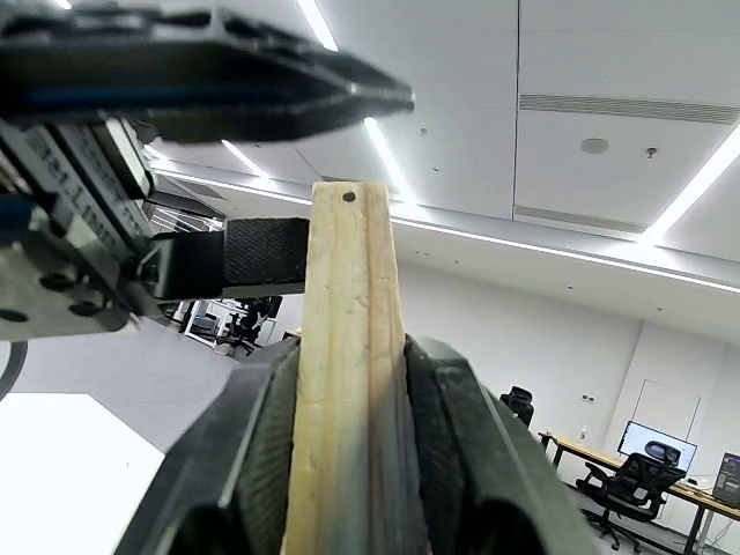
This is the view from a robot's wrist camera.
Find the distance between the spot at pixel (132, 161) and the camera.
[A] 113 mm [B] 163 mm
[A] 113 mm
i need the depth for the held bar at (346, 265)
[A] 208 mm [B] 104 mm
[B] 104 mm
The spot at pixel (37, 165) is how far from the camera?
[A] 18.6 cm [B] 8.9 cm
[B] 8.9 cm
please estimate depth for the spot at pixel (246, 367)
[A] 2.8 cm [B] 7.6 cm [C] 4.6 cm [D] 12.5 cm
[B] 7.6 cm
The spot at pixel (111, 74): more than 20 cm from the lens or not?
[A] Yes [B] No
[B] No
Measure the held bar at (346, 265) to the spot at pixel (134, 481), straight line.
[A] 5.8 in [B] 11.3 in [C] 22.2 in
[C] 22.2 in
